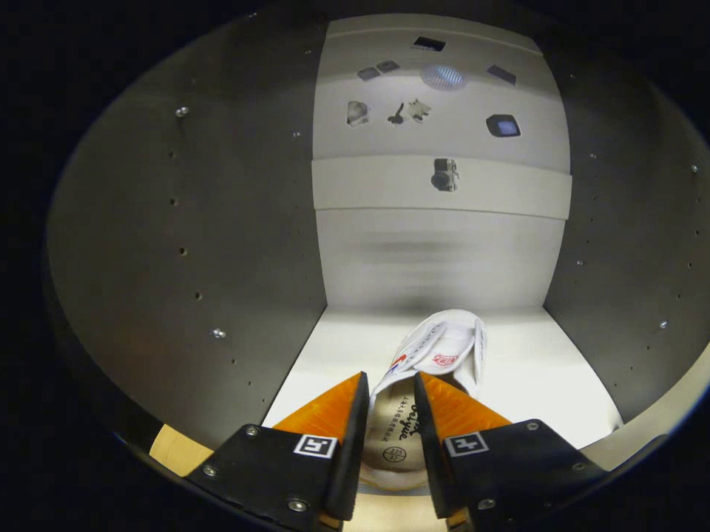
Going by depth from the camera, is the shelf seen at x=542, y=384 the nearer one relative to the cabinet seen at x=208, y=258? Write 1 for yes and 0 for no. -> 0
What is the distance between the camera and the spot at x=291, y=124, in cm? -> ~21.5 cm
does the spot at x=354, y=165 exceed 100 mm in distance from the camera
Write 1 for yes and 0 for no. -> 1
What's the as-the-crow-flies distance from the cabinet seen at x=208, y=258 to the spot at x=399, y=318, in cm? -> ~25.4 cm
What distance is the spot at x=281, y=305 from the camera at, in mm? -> ~231 mm
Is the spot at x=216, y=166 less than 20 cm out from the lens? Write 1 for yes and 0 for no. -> 1
